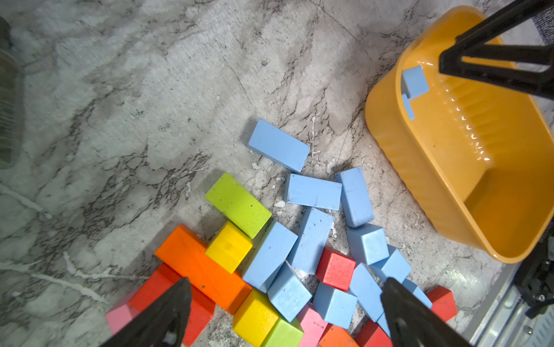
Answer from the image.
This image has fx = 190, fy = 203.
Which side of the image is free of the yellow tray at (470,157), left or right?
left
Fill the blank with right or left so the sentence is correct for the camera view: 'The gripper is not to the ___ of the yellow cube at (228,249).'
left
